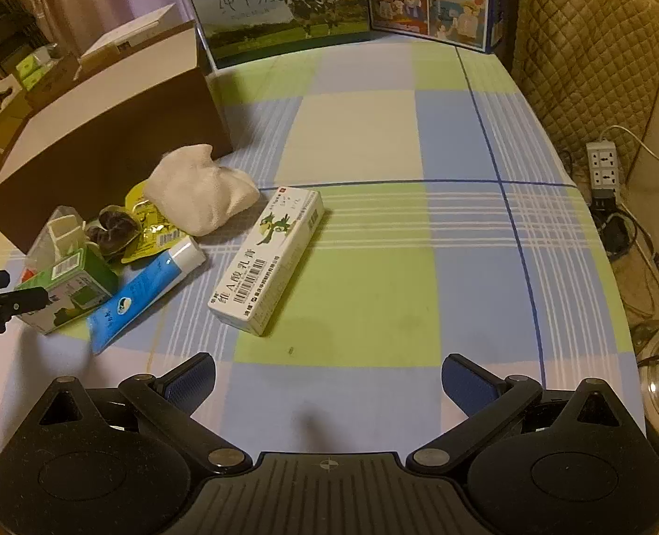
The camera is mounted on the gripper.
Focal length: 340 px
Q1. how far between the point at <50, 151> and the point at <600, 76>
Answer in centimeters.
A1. Approximately 91.3 cm.

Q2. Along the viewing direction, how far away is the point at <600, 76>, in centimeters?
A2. Roughly 47.0 cm from the viewpoint.

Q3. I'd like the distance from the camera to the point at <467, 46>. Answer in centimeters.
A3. Maybe 44.8 cm.

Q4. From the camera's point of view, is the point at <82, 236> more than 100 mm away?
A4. yes

